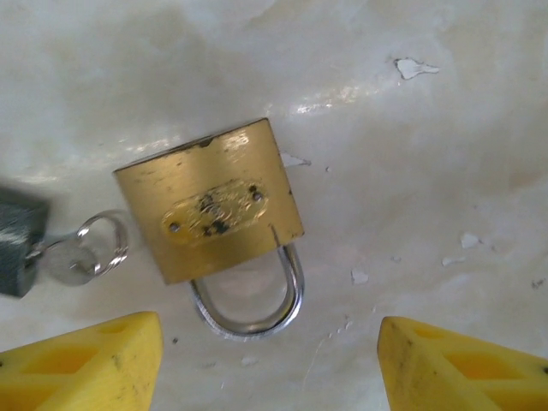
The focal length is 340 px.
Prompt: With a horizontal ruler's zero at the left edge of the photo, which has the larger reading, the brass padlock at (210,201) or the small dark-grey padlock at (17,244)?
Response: the brass padlock

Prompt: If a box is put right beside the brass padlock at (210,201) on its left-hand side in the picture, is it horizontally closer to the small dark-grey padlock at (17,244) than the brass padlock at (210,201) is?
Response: yes

